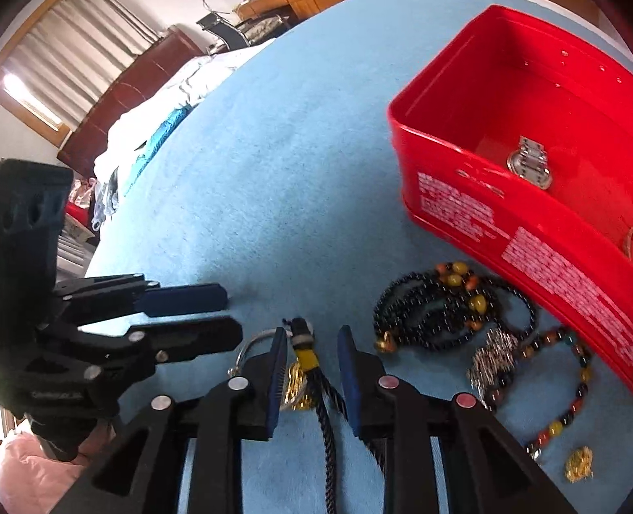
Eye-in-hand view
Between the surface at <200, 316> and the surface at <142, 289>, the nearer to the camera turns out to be the surface at <142, 289>.
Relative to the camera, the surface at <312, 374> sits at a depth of 12.3 cm.
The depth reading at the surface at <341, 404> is 11.6 cm.
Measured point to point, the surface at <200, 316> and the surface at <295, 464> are 11.8 cm apart.
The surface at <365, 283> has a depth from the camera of 13.1 cm.
